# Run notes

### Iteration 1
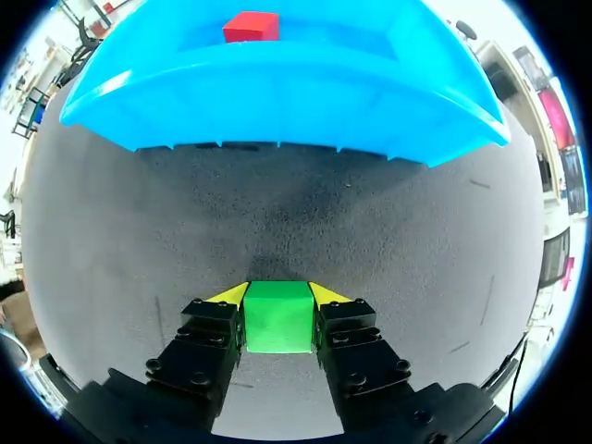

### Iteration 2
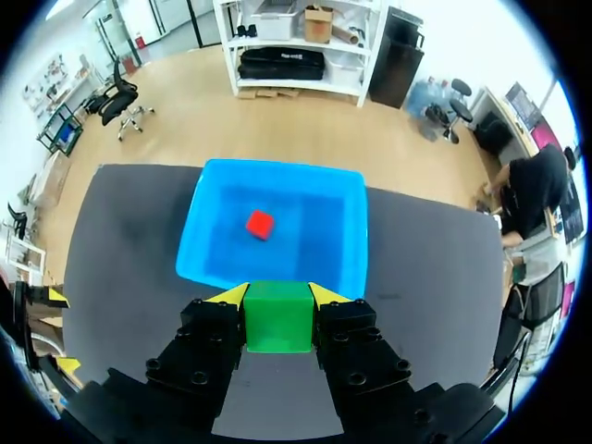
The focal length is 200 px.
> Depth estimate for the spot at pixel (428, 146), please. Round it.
about 129 cm
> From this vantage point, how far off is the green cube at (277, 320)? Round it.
about 9 cm
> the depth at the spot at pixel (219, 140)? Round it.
about 132 cm
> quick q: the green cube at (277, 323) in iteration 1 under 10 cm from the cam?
yep
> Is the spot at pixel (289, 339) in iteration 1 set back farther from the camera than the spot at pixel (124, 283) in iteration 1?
nope
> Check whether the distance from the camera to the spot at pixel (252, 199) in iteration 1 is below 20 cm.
yep
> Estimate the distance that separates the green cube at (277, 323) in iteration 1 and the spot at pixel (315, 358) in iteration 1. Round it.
about 6 cm
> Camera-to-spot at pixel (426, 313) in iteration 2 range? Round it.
about 24 cm
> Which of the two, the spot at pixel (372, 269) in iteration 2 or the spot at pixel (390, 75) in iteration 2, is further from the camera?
the spot at pixel (390, 75) in iteration 2
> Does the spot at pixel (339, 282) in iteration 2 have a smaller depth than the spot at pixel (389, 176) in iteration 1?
nope
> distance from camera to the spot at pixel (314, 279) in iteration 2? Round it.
about 27 cm
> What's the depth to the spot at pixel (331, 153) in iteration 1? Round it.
about 11 cm
